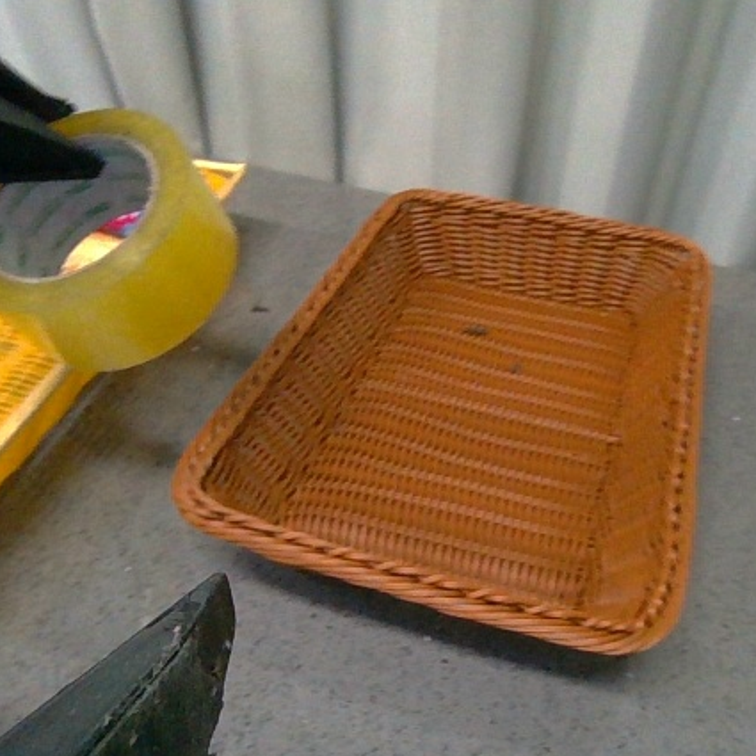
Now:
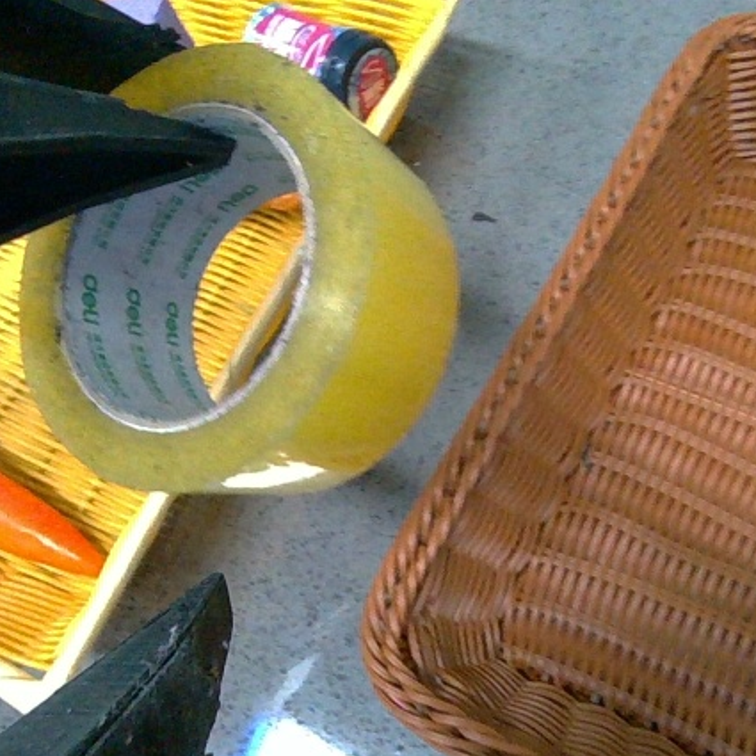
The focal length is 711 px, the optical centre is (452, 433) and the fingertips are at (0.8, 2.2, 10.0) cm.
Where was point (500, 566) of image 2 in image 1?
[274, 482]
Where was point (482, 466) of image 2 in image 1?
[258, 398]
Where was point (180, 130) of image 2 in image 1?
[76, 149]
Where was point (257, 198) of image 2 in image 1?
[108, 214]
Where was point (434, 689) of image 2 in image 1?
[227, 507]
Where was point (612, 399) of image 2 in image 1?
[351, 395]
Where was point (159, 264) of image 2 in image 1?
[40, 240]
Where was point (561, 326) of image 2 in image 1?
[310, 330]
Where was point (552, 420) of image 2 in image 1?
[308, 392]
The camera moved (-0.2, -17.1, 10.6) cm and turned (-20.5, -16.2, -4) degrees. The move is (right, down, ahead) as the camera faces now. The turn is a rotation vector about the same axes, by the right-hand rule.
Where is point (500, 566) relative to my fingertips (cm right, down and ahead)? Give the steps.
Same point in image 1: (274, 482)
Lens distortion: small
Corrected for the turn = (274, 482) rotated by (20.5, 16.2, 4) degrees = (484, 217)
Parallax in y = 217 - 566 = -349 px
Pixels from centre = 217 - 433 = -216 px
Depth = (focal length * move down - pixels from centre * move ahead) / parallax = (711 * (-17.1) - (-216) * 10.6) / (-349) = (-12158.1 - (-2289.6)) / (-349) = -9868.5 / (-349) = 28.3 cm
Right of the camera = (x - centre x) * depth / focal length = (500 - 452) * 28.3 / 711 = 1.9 cm
Down from the camera = (y - centre y) * depth / focal length = (566 - 433) * 28.3 / 711 = 5.3 cm
Offset = (right, down, depth) - fingertips = (1.9, 5.3, 28.3) - (0.8, 2.2, 10.0) = (1.1, 3.1, 18.3) cm
Would closing now pinch that exact spot? no
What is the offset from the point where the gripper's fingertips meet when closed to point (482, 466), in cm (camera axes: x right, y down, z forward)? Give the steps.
Same point in image 1: (258, 398)
Lens distortion: small
Corrected for the turn = (258, 398) rotated by (20.5, 16.2, 4) degrees = (470, 124)
Parallax in y = 124 - 466 = -342 px
Pixels from centre = 124 - 433 = -309 px
Depth = (focal length * move down - pixels from centre * move ahead) / parallax = (711 * (-17.1) - (-309) * 10.6) / (-342) = (-12158.1 - (-3275.4)) / (-342) = -8882.7 / (-342) = 26.0 cm
Right of the camera = (x - centre x) * depth / focal length = (482 - 452) * 26.0 / 711 = 1.1 cm
Down from the camera = (y - centre y) * depth / focal length = (466 - 433) * 26.0 / 711 = 1.2 cm
Offset = (right, down, depth) - fingertips = (1.1, 1.2, 26.0) - (0.8, 2.2, 10.0) = (0.3, -1.0, 16.0) cm
Would closing now pinch that exact spot? no
